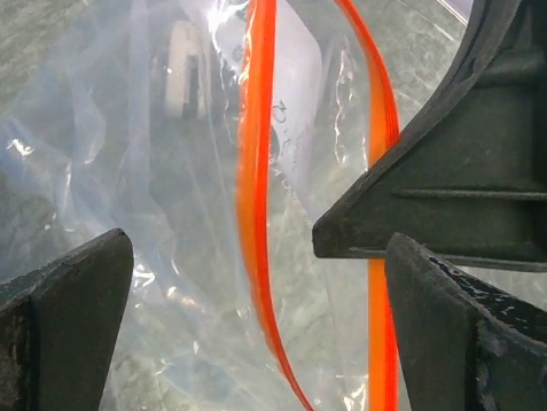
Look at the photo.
**Question:** Roughly how far is the surface at (185,124) from the surface at (406,225) in the actual scene?
A) 63.9 cm
B) 31.9 cm
C) 128.0 cm
**Answer:** B

**Question:** The surface at (185,124) is how far from the camera?
A) 20.9 cm
B) 45.0 cm
**Answer:** B

**Question:** Along the camera's optical axis, how much farther is the surface at (64,6) than the surface at (67,381)?
A) 63.3 cm
B) 37.5 cm
**Answer:** B

**Question:** Tell me the distance from the viewpoint to the surface at (53,389).
A) 9.9 cm
B) 5.5 cm
**Answer:** A

**Question:** How far off is the surface at (205,106) from whoever took this picture?
A) 66.4 cm
B) 45.6 cm
**Answer:** B

**Question:** What's the length of the vector from the surface at (64,6) to the surface at (53,389)?
A) 77.2 cm
B) 47.6 cm
C) 125.2 cm
D) 203.2 cm
**Answer:** B

**Question:** Determine whether the surface at (96,353) is located at a distance greater than 20 cm from the camera.
A) No
B) Yes
**Answer:** A

**Question:** Between the surface at (96,353) and the surface at (205,106), what's the distance?
A) 16.7 cm
B) 35.9 cm
C) 24.5 cm
**Answer:** B

